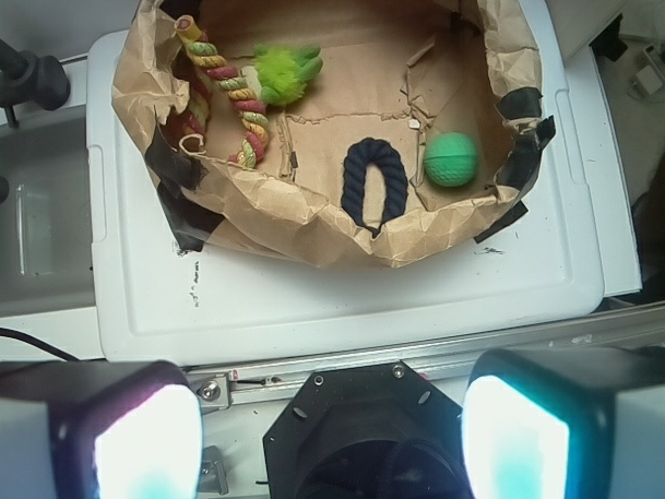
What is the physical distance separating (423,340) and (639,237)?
0.213 meters

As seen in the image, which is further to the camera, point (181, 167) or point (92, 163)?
point (92, 163)

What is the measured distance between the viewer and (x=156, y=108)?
20.2 centimetres

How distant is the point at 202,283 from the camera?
0.289 metres

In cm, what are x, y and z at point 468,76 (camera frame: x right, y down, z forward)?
(11.4, -14.3, 29.7)

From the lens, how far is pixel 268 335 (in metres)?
0.286

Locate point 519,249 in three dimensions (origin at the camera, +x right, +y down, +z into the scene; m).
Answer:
(0.154, 0.000, 0.297)

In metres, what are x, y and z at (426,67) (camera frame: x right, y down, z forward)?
(0.078, -0.152, 0.298)

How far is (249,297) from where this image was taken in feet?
0.947

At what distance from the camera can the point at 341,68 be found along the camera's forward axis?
30.4cm

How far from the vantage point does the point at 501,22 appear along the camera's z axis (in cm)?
20.2

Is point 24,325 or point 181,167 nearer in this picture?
point 181,167

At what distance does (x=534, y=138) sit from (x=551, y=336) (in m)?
0.179

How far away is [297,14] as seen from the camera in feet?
0.971

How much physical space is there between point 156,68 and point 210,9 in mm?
95

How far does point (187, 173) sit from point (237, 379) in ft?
0.558

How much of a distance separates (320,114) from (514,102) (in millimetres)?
156

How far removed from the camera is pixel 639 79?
0.316 m

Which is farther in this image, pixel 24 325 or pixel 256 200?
pixel 24 325

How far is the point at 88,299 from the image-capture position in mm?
301

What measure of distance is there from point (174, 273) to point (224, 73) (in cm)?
15.9
